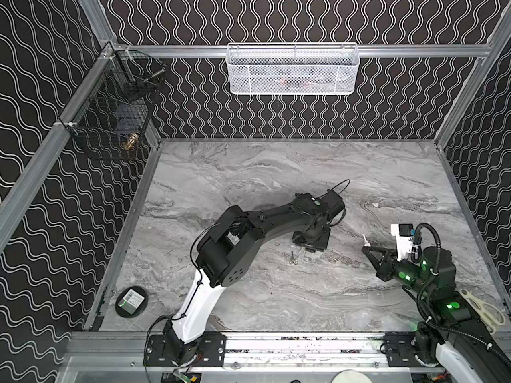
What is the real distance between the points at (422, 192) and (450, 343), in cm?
56.5
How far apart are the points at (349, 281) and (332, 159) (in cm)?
47.7
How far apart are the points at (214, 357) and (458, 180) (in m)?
1.034
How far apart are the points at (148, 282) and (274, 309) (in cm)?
37.5
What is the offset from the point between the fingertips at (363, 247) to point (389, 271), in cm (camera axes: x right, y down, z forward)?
3.7, 3.3, -9.4
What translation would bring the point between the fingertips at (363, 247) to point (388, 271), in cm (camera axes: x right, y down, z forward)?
3.3, 3.3, -9.8
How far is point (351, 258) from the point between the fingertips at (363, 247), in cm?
12.1
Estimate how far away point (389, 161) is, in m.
1.168
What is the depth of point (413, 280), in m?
0.694
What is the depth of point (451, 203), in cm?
104.0
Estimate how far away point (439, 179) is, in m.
1.112
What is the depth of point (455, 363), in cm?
60.0
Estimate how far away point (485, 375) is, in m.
0.530
